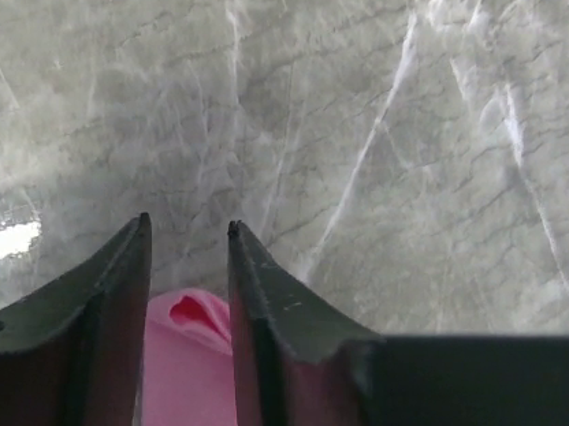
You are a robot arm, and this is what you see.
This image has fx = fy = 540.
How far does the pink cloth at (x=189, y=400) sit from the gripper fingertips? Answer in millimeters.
65

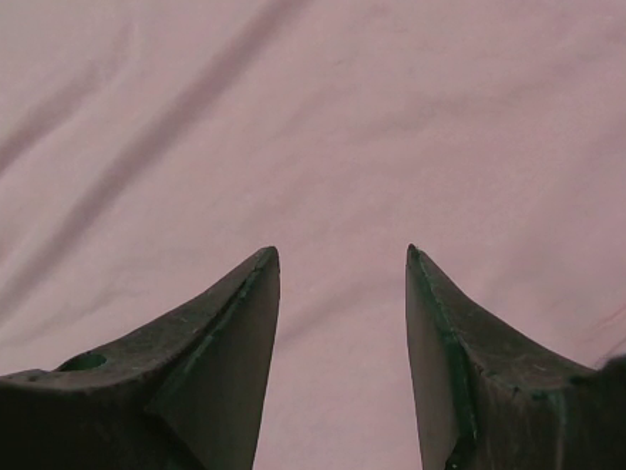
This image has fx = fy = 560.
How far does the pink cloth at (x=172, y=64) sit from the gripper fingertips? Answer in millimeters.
243

